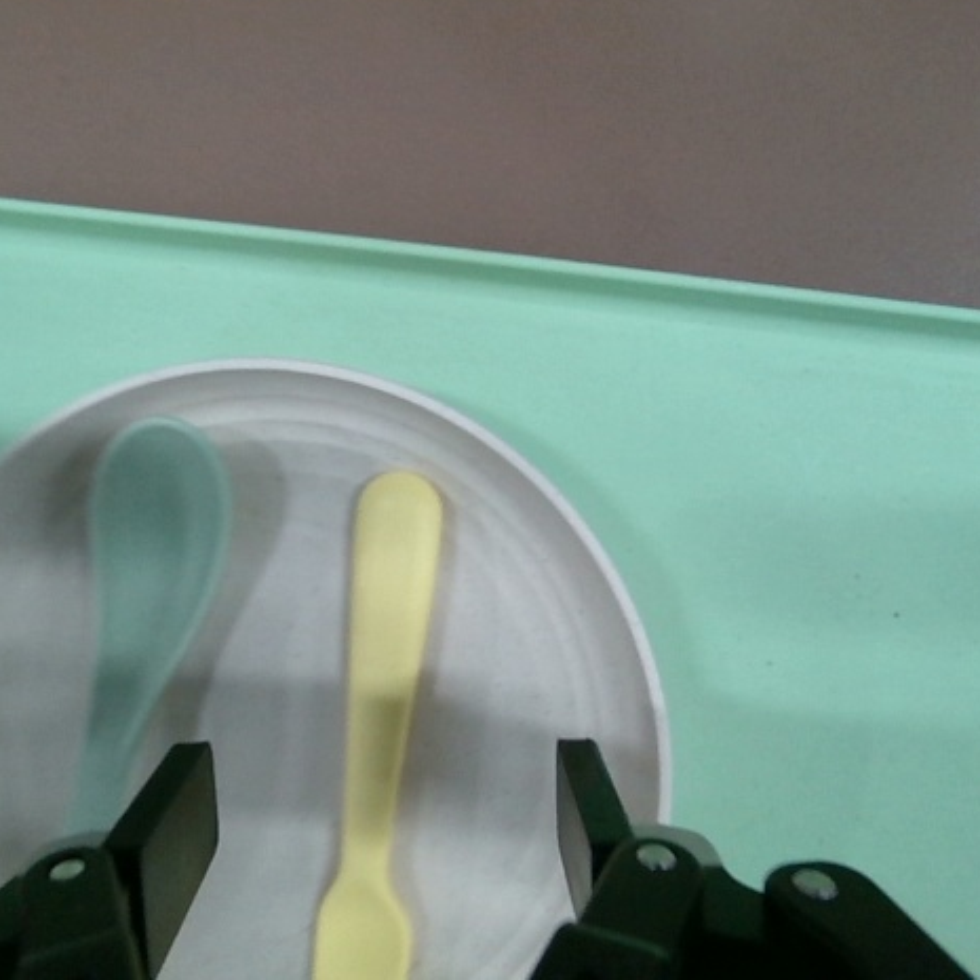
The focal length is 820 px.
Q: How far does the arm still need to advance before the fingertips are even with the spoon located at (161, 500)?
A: approximately 49 mm
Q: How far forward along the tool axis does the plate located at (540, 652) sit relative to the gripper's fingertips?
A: approximately 52 mm
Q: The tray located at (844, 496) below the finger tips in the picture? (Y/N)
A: N
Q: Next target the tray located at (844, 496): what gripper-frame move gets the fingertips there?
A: right: 116 mm; up: 49 mm; forward: 51 mm
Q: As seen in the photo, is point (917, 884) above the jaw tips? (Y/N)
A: N
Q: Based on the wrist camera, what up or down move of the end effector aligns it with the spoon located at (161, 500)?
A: up: 49 mm
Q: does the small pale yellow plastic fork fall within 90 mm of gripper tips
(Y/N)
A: Y
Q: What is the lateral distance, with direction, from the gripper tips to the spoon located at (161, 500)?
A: left: 59 mm
